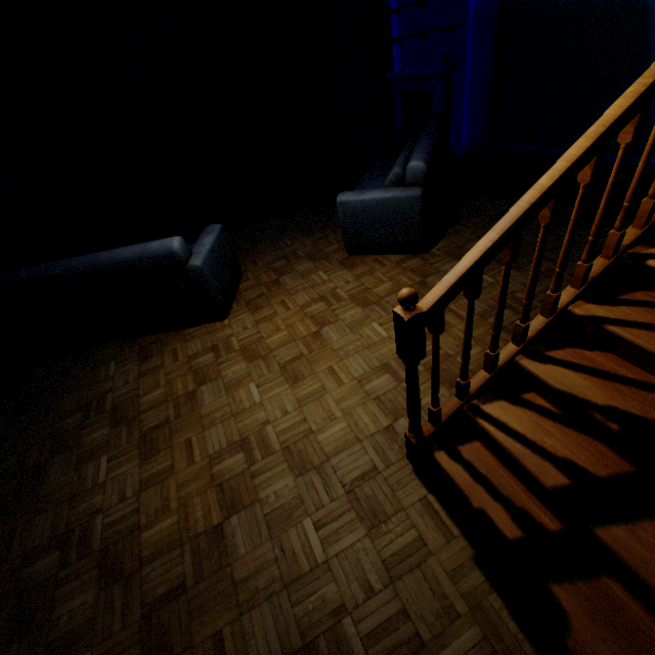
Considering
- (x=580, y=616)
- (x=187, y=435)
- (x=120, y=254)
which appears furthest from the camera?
(x=120, y=254)

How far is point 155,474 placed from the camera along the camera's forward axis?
238 centimetres

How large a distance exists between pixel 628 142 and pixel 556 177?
392 mm

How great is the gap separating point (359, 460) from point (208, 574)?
3.49ft

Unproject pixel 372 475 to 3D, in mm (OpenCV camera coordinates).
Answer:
(280, 929, 2057)

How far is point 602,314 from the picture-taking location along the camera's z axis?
170 cm

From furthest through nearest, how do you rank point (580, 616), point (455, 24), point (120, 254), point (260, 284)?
point (455, 24) > point (260, 284) > point (120, 254) > point (580, 616)

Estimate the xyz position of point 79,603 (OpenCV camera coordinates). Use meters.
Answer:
(-1.41, 1.56, 1.85)

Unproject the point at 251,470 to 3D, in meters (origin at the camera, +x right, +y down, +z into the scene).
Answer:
(-0.52, 0.98, 2.25)

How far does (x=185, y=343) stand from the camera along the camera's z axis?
3.50 metres

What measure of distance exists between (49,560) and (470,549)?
100 inches

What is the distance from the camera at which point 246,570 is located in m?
1.81

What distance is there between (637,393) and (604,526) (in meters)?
0.63

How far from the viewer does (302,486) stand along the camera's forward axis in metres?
2.09

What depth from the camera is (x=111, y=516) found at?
2.21 meters

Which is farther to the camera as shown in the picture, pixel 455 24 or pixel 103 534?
pixel 455 24

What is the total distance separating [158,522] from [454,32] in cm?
740

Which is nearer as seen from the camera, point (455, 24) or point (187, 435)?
point (187, 435)

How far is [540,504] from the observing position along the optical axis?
160cm

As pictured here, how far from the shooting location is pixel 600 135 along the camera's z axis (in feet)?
3.92

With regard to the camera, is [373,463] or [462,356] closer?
[462,356]

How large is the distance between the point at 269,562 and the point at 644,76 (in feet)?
8.98

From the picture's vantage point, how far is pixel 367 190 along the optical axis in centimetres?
364
